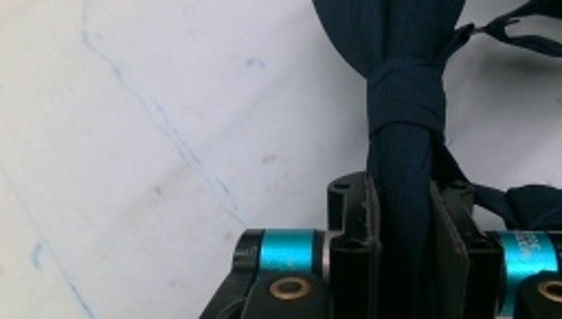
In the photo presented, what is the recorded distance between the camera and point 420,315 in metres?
0.080

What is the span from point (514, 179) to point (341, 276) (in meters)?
0.078

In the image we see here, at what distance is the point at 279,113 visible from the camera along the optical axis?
15.6 cm

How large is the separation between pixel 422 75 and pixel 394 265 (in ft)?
0.122

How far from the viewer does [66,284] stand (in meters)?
0.160

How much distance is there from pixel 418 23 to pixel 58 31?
0.154 meters

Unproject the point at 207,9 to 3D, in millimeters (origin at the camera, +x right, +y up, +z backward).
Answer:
(-25, 53, -180)

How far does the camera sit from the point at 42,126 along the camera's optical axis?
7.30 inches

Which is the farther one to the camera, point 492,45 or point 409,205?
point 492,45

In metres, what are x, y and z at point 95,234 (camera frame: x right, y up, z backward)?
(-0.059, -0.025, -0.163)

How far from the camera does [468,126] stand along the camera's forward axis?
0.134m

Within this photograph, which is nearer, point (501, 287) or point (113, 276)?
point (501, 287)

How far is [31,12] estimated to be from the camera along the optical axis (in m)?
0.207

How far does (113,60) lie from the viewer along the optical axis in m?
0.186

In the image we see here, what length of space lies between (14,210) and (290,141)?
10.0 cm

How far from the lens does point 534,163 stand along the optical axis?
125 mm

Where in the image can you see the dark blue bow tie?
(407, 93)

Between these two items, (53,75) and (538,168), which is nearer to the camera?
(538,168)
